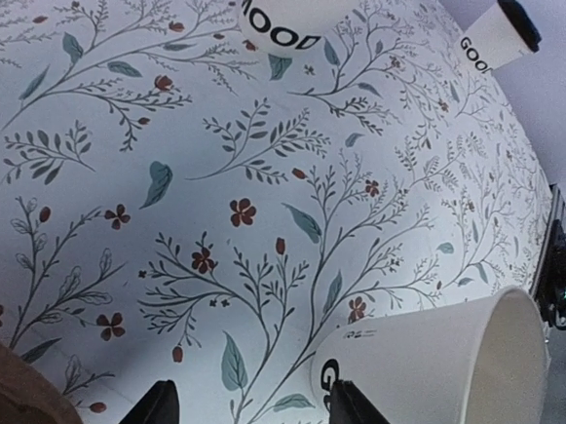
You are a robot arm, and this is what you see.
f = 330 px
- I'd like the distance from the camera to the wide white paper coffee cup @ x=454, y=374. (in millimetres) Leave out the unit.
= 87
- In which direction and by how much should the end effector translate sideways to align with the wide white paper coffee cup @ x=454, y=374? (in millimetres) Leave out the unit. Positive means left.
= -65
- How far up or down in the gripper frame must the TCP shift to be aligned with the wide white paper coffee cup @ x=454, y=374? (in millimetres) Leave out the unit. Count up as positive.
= 7
